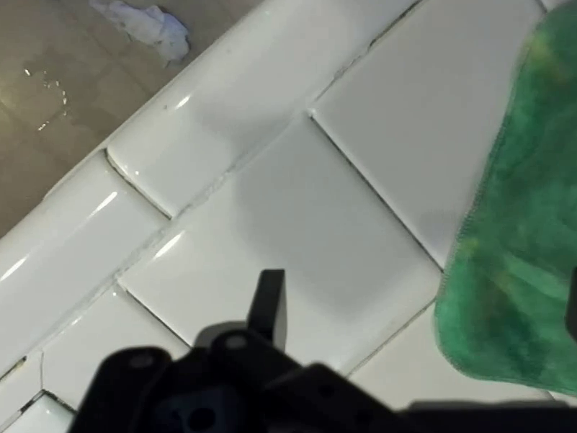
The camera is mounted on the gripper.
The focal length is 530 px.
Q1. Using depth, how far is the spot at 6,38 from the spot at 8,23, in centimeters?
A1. Around 2.9 cm, point to point.

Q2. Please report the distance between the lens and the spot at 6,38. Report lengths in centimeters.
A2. Maybe 111.0 cm.

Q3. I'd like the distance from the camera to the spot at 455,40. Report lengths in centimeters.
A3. Estimated at 22.6 cm.

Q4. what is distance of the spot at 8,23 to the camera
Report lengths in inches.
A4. The depth is 43.4 in.

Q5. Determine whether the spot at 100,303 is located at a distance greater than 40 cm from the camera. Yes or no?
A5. no

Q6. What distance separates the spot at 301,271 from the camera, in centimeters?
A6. About 24.4 cm from the camera.

